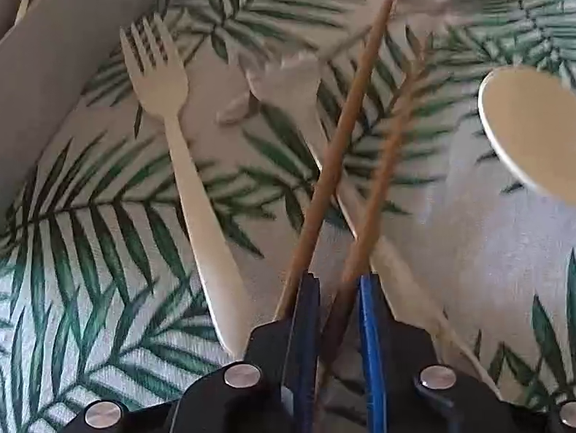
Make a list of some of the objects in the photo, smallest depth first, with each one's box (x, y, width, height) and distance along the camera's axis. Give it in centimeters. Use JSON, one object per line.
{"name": "white plastic fork", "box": [242, 52, 260, 347], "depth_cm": 17.6}
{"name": "white plastic fork", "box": [120, 15, 135, 345], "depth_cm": 18.9}

